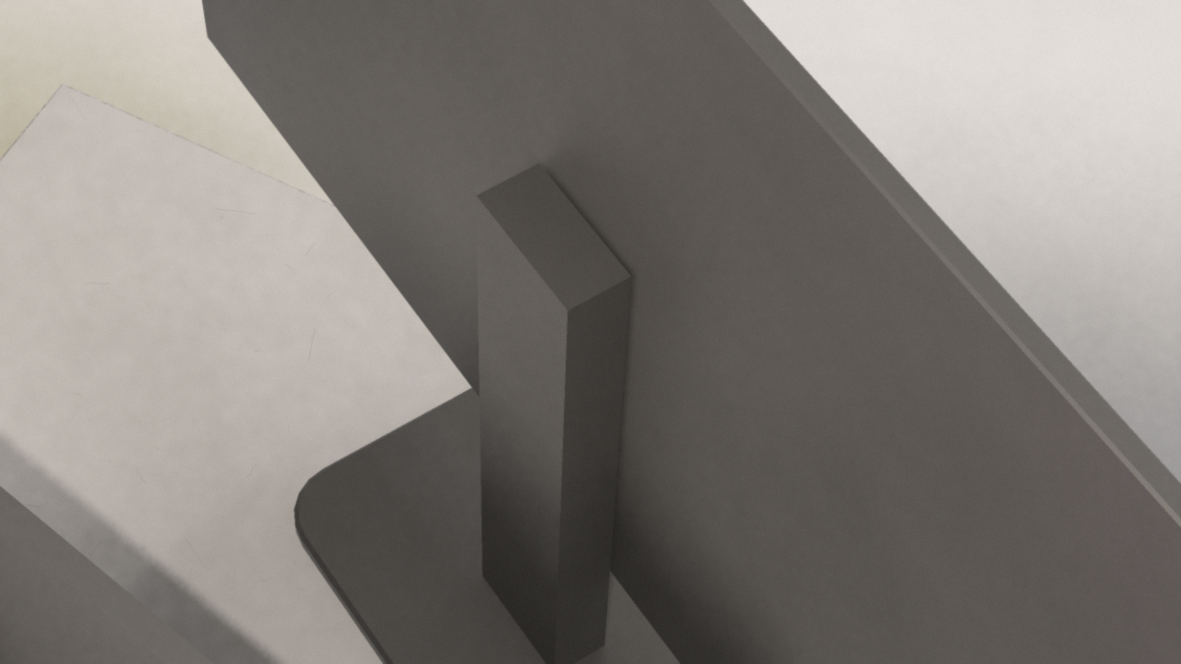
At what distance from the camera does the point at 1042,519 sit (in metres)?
0.671

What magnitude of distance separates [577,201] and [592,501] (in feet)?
0.474

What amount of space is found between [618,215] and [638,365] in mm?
70

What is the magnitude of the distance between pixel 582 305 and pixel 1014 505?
0.655 feet

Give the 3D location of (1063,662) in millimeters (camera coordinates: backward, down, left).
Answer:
(-701, 90, -129)

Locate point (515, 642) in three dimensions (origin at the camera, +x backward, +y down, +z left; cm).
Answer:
(-106.5, 12.9, 3.1)

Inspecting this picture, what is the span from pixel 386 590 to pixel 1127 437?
1.671 ft

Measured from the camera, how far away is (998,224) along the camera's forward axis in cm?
195.4

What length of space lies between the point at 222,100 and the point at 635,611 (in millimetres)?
1017

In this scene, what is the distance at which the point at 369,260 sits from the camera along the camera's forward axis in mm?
1181

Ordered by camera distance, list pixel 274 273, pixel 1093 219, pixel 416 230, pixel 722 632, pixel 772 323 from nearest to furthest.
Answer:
pixel 772 323
pixel 722 632
pixel 416 230
pixel 274 273
pixel 1093 219

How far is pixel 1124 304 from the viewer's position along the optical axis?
6.287ft

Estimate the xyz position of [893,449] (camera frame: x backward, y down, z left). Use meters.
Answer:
(-0.731, 0.033, -0.086)

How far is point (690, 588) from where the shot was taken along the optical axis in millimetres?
942

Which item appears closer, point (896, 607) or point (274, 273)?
point (896, 607)

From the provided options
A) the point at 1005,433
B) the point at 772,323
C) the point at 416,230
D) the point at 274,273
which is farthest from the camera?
the point at 274,273

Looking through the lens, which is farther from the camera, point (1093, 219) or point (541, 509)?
point (1093, 219)

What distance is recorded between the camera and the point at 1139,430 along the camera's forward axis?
1.856 meters

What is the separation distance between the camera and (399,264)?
1.068 m

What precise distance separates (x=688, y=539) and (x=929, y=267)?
279 millimetres

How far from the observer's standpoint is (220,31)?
1137 millimetres

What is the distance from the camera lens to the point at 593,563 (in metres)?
0.995

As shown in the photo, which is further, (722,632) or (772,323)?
(722,632)
